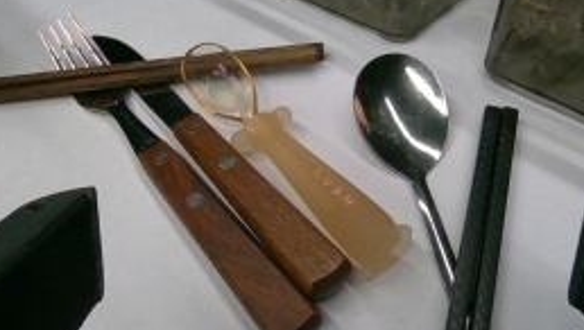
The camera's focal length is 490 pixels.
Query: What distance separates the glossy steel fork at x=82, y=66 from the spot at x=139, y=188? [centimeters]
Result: 9.5
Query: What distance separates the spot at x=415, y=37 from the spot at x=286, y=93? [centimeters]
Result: 7.0
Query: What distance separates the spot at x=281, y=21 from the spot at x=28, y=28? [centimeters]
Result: 15.2
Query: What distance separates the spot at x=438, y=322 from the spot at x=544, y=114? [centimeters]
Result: 10.0
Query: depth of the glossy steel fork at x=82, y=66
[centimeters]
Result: 24.8
